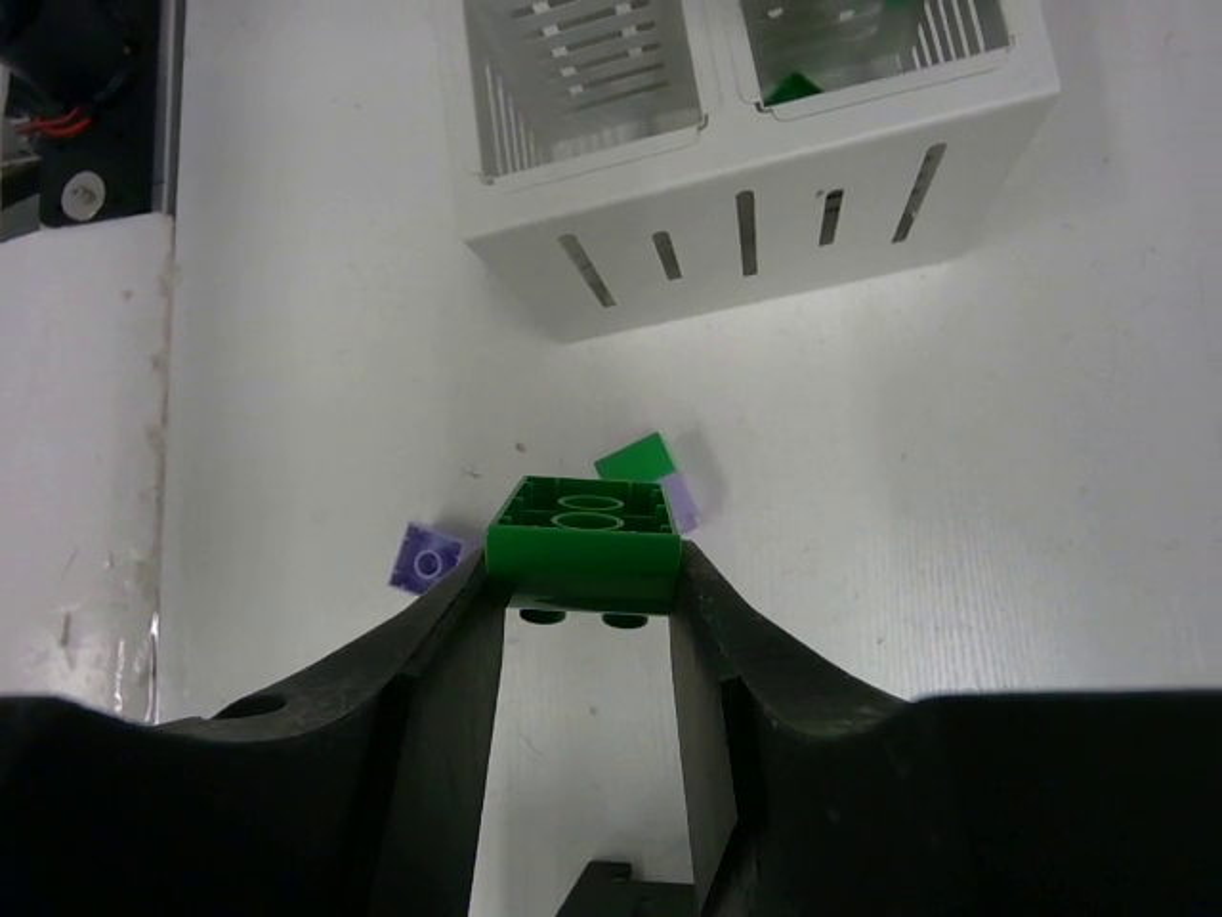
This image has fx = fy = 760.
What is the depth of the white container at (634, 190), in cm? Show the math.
Physical size ≈ 19.0 cm
Edges: (455, 169), (1009, 169)
Size in pixels = 1009 - 455 = 554 px
Distance from the camera = focal length × physical size / size in pixels = 760 × 19.0 / 554 = 26.1 cm
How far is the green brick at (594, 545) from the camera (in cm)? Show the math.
Physical size ≈ 3.1 cm
Edges: (487, 541), (680, 549)
Size in pixels = √((680 - 487)² + (549 - 541)²) = 193 px
Distance from the camera = focal length × physical size / size in pixels = 760 × 3.1 / 193 = 12.2 cm
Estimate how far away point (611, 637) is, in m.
0.350
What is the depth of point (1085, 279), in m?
0.329
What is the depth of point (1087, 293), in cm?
32.8
